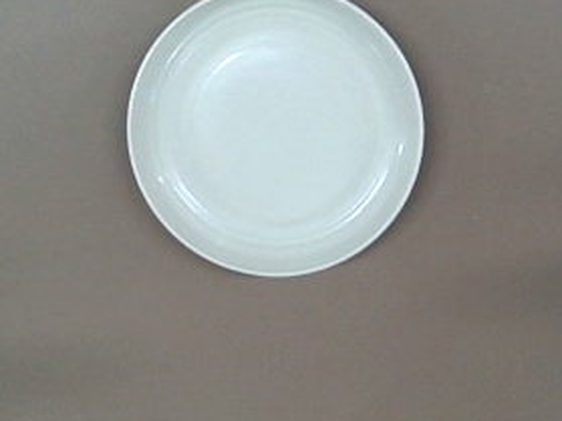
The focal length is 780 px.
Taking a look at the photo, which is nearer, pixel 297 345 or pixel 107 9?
pixel 107 9

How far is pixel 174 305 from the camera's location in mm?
580

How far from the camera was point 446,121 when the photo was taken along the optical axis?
0.534m

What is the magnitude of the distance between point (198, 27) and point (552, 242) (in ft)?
0.947

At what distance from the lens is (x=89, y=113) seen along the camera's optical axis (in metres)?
0.550

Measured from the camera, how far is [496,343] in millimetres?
569

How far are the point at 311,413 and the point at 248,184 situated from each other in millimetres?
184

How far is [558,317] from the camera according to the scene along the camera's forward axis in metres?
0.560

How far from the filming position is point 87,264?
1.895 feet

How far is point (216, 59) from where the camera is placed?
0.530 meters

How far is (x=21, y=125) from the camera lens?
0.556 metres

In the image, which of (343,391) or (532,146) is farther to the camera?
(343,391)

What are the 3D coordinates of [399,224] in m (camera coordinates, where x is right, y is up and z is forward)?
(0.085, -0.010, 0.553)

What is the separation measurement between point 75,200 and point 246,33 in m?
0.172

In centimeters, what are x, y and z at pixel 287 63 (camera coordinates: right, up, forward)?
(0.4, 10.0, 52.9)

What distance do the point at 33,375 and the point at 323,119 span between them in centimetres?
29.6

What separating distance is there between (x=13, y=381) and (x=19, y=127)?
197mm

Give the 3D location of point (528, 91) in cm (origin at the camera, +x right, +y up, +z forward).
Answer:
(16.9, 8.1, 52.5)

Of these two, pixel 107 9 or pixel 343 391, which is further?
pixel 343 391

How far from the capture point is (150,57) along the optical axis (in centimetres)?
51.4

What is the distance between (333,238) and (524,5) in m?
0.204
